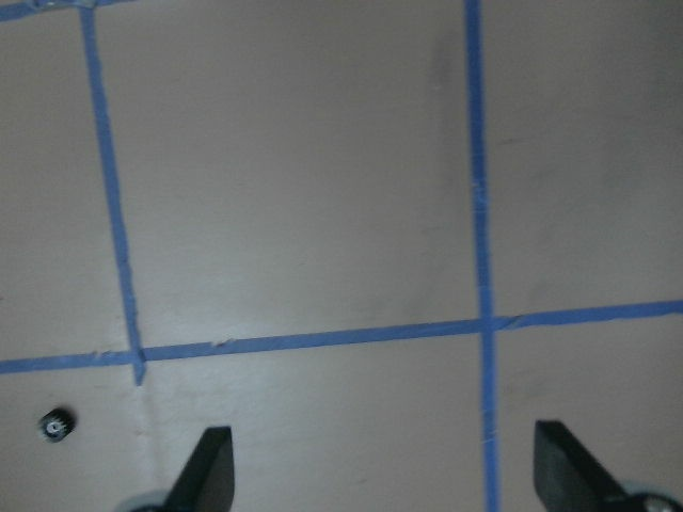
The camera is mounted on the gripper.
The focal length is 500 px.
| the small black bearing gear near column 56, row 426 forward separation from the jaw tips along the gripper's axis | 19.2 centimeters |
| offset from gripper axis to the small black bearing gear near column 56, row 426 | left by 22.3 centimeters, then down by 8.9 centimeters |
